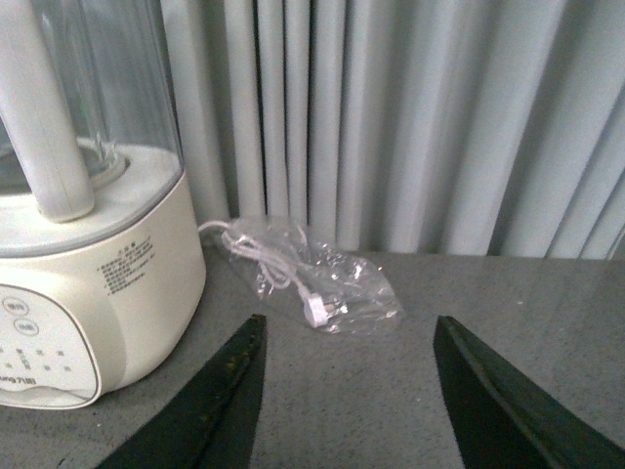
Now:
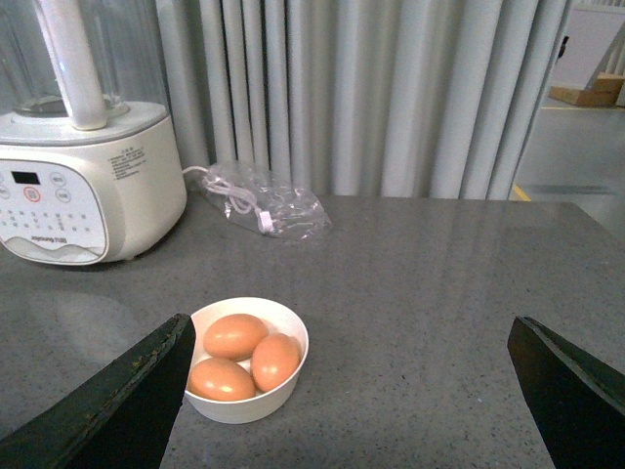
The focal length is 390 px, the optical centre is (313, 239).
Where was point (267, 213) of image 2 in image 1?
[319, 300]
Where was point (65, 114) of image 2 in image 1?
[27, 190]
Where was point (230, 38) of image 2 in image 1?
[267, 56]
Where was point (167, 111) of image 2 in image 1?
[181, 164]
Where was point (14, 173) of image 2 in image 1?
out of view
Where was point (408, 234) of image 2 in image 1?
[504, 322]
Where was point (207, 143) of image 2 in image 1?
[227, 185]
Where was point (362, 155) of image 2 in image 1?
[427, 203]
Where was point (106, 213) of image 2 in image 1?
[97, 347]
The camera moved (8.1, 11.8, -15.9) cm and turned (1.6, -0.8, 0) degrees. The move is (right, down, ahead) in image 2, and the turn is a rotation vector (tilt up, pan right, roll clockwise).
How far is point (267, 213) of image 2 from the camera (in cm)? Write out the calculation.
In image 1: (319, 300)
Lens distortion: small
Without the rotation = (319, 300) rotated by (-1.6, 0.8, 0) degrees = (324, 311)
Disparity in y = 311 - 213 = 98 px
Pixels from centre = 311 - 239 = 72 px
Depth = (focal length * move down - pixels from centre * move ahead) / disparity = (390 * 11.8 - 72 * (-15.9)) / 98 = (4602 - (-1144.8)) / 98 = 5746.8 / 98 = 58.6 cm
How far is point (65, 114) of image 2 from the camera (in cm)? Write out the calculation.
In image 1: (27, 190)
Lens distortion: small
Without the rotation = (27, 190) rotated by (-1.6, 0.8, 0) degrees = (36, 201)
Disparity in y = 201 - 114 = 87 px
Pixels from centre = 201 - 239 = -38 px
Depth = (focal length * move down - pixels from centre * move ahead) / disparity = (390 * 11.8 - (-38) * (-15.9)) / 87 = (4602 - 604.2) / 87 = 3997.8 / 87 = 46.0 cm
